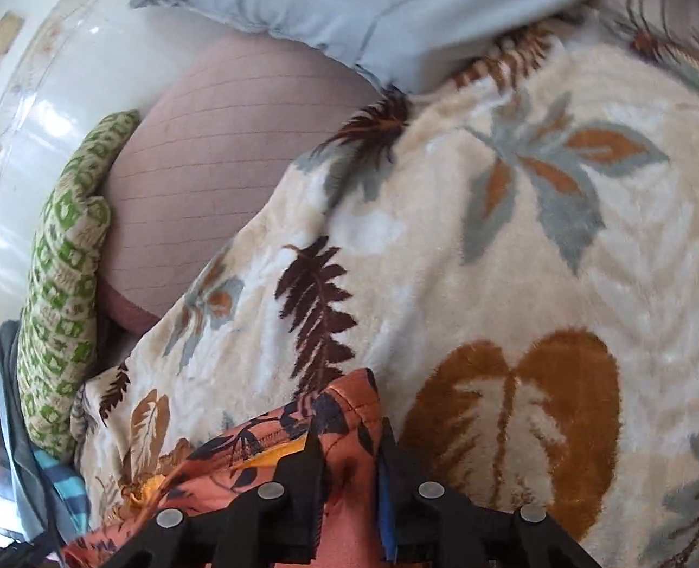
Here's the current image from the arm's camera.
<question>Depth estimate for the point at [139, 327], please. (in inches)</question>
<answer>18.1</answer>
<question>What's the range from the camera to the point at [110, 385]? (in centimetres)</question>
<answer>39.1</answer>
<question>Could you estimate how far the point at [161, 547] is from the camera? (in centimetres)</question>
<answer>4.6</answer>
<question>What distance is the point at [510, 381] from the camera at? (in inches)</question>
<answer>5.3</answer>
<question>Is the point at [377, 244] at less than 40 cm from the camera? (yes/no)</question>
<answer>yes</answer>
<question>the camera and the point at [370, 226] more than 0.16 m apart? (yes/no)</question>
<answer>yes</answer>
